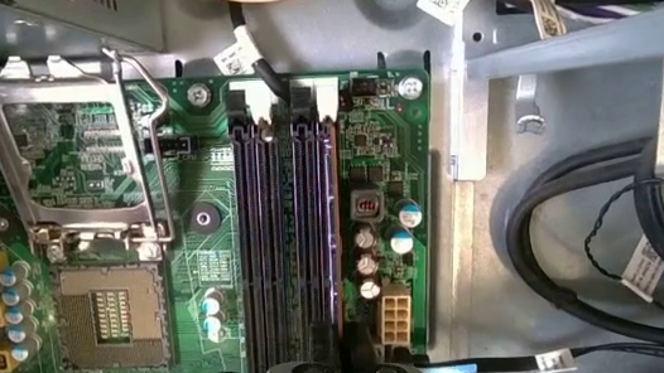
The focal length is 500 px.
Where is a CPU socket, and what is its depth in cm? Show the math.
Location: (107, 315)
Edge pixels: (61, 321), (166, 314)
Apparent span = √((166 − 61)² + (321 − 314)²) = 105 px
Actual span ≈ 4.0 cm
Depth = focal length × actual span / apparent span = 500 × 4.0 / 105 = 19.0 cm
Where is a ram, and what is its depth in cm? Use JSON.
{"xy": [332, 260], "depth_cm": 17.1}
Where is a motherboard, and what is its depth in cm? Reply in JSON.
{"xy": [203, 272], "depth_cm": 18.3}
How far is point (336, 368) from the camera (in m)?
0.125
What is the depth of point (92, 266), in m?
0.182
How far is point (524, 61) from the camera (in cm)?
12.0
